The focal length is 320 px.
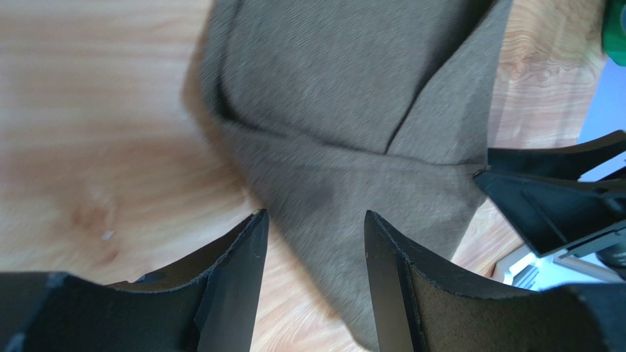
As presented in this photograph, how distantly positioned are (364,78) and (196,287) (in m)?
0.152

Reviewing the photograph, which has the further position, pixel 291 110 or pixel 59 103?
pixel 291 110

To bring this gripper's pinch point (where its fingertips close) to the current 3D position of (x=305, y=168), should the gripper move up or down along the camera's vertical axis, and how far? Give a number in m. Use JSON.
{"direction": "up", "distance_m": 0.025}

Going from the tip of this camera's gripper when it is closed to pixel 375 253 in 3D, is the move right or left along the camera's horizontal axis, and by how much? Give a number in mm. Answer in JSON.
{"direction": "right", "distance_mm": 23}

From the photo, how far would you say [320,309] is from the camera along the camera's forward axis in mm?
229

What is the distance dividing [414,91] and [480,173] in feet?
0.362

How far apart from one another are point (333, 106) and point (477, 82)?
0.149 metres

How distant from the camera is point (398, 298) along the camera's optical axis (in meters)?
0.088

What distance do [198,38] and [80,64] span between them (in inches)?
1.60

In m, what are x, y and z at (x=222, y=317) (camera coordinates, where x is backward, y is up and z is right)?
(-0.080, -0.035, -0.024)

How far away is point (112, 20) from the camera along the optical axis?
0.340 ft

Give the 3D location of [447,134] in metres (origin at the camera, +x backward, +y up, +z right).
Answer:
(-0.262, 0.037, 0.108)

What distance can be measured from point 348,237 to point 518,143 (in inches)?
12.05

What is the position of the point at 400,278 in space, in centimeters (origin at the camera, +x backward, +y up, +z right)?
(-8.4, -2.7, 2.2)

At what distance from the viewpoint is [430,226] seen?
27.5 cm

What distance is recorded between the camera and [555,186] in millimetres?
238

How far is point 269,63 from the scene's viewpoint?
0.465ft

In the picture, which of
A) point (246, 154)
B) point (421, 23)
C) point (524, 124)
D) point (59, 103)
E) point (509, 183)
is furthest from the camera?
point (524, 124)

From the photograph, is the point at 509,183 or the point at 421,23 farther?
the point at 509,183

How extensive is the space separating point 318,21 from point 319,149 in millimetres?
65

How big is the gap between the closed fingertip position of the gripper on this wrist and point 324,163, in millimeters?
45

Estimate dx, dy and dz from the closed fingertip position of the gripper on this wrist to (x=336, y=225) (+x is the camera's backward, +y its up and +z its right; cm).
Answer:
(-5.7, -1.1, 1.3)

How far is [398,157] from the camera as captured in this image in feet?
0.755

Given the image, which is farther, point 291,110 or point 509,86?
point 509,86

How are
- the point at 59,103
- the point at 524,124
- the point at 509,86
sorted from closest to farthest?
the point at 59,103 → the point at 509,86 → the point at 524,124

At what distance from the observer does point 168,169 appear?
13.0 cm

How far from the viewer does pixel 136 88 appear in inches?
4.49
